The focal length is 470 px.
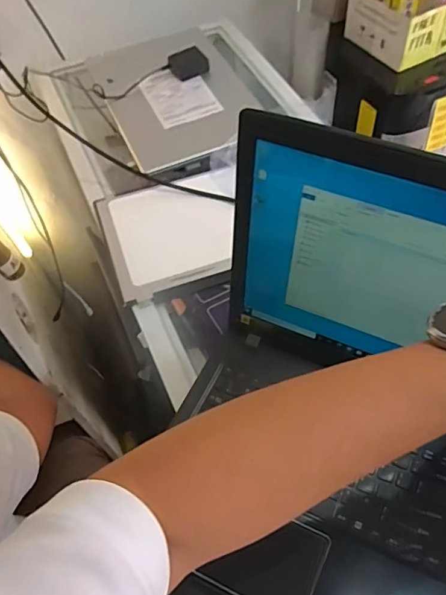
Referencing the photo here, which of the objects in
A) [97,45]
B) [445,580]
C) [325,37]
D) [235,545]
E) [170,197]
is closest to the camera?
[235,545]

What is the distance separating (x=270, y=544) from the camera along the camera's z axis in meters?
0.407

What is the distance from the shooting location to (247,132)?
0.416 meters

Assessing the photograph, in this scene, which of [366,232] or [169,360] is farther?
[169,360]

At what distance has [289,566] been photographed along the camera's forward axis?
39.8 centimetres

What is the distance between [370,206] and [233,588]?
0.351 m

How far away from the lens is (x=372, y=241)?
405 mm

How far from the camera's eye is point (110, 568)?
20.0cm

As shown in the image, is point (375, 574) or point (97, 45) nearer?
point (375, 574)

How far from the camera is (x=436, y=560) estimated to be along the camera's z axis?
0.388 meters

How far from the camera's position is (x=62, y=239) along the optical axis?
119.2cm

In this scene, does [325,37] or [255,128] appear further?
[325,37]

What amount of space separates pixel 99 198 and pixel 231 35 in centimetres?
49.3

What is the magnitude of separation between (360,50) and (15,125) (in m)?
0.742

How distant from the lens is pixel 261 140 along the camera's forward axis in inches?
16.40

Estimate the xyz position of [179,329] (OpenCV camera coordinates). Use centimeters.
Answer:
(-5.3, 4.2, 58.5)

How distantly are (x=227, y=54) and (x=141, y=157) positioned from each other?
0.436 meters

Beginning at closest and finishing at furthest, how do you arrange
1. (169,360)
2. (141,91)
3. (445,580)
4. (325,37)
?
(445,580)
(169,360)
(141,91)
(325,37)

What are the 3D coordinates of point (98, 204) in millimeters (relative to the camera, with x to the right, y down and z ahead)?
(-177, -129, 711)

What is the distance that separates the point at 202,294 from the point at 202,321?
1.52 inches

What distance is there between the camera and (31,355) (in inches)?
31.19

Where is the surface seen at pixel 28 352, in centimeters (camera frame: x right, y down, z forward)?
(-31.7, 9.2, 78.8)

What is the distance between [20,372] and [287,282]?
536 millimetres
